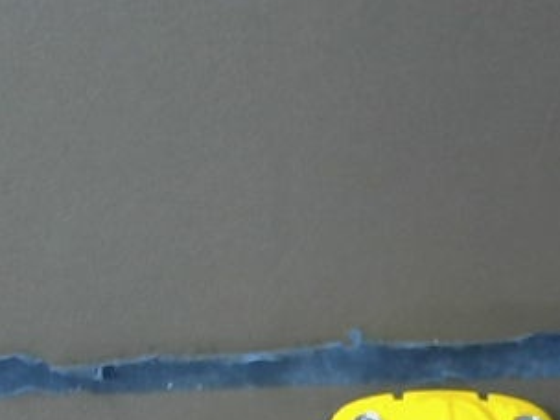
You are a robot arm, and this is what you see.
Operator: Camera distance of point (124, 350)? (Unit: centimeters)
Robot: 18.4
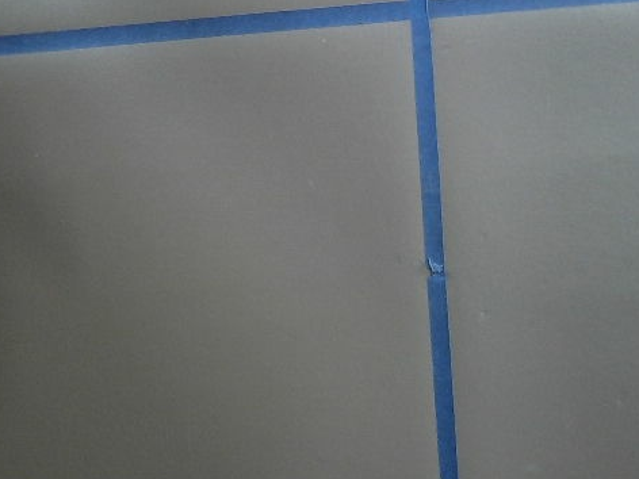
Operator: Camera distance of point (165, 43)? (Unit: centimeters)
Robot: 32.9
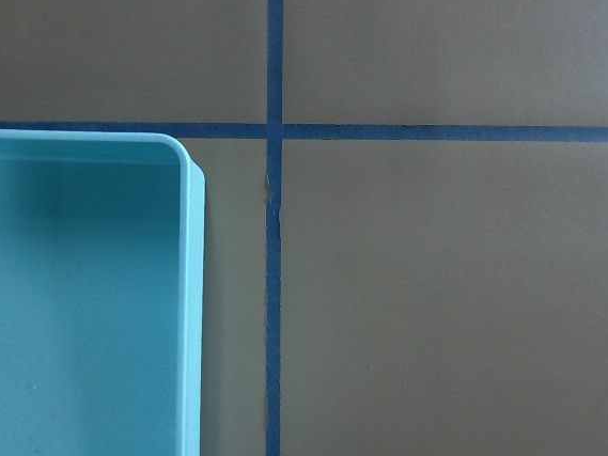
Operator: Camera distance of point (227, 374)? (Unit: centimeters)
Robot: 34.2
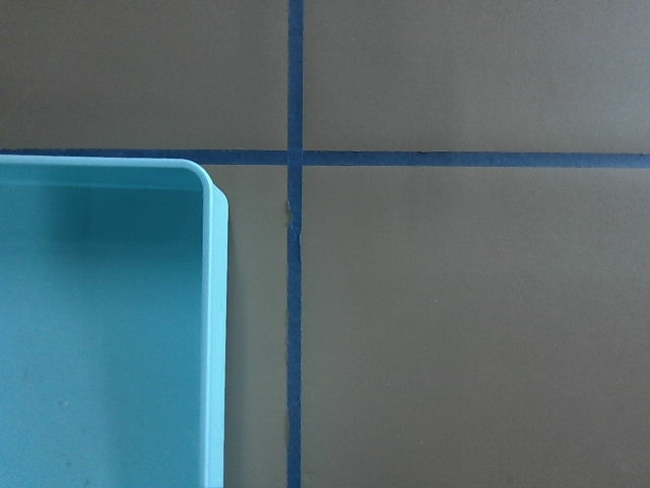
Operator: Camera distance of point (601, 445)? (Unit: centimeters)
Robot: 34.7
